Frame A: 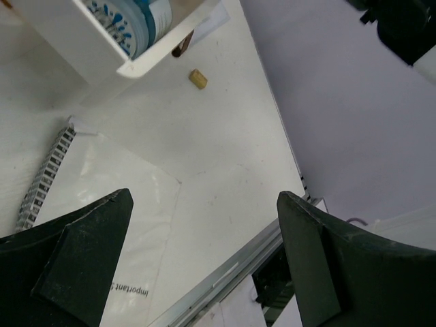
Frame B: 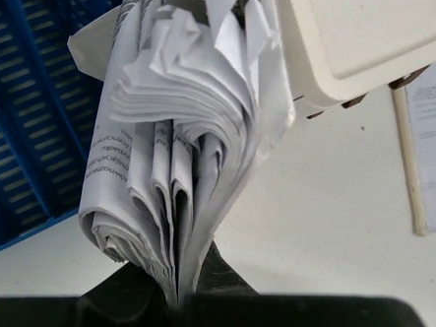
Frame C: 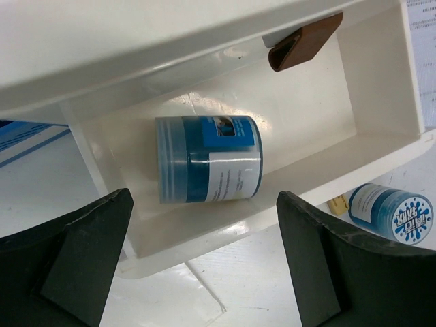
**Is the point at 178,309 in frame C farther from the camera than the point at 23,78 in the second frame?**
nope

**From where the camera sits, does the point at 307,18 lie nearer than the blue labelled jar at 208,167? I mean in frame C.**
yep

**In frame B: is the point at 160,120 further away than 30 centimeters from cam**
nope

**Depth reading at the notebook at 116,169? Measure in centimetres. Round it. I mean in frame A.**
33

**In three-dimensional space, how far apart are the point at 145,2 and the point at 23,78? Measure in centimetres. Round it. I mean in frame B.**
38

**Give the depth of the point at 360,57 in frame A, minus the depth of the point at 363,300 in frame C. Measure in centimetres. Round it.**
56

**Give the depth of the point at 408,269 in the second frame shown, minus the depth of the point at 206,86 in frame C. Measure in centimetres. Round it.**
37

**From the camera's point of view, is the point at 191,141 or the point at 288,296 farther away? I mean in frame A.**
point at 288,296

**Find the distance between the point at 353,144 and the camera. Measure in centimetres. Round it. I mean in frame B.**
59

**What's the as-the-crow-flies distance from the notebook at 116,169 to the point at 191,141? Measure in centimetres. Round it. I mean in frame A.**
16

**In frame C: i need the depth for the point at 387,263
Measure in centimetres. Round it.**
6

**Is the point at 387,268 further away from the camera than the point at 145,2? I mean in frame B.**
yep

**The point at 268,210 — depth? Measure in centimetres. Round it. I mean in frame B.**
53

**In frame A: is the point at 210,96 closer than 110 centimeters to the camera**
yep

